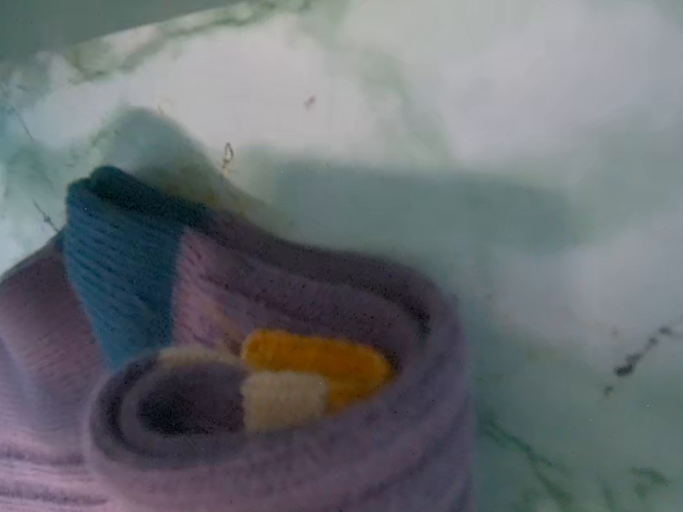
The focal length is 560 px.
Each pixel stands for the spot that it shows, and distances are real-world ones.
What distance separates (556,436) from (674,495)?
0.58 inches

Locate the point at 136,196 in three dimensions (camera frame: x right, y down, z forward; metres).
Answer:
(-0.043, -0.012, 0.113)

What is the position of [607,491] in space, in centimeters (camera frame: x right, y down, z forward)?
(3.6, 3.1, 8.4)

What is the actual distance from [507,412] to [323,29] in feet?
0.21

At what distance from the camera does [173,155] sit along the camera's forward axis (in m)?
0.11

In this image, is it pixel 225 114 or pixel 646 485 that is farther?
pixel 225 114

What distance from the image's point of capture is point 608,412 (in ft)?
0.27

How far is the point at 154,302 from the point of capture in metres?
0.10

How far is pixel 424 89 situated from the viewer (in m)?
0.09

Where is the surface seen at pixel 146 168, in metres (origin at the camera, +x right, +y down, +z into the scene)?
(-0.042, -0.018, 0.118)

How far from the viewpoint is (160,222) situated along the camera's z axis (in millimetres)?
103

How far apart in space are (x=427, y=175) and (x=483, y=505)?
5.0 cm

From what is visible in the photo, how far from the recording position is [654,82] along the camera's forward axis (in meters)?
0.07

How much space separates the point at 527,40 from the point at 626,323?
0.04 m

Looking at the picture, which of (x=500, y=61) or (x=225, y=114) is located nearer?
(x=500, y=61)

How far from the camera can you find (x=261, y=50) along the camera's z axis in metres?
0.10

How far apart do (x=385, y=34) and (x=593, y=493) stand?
0.230ft

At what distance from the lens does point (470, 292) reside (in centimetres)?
8.9

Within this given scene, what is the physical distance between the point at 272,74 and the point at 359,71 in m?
0.02

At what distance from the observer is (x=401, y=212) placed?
0.09 metres
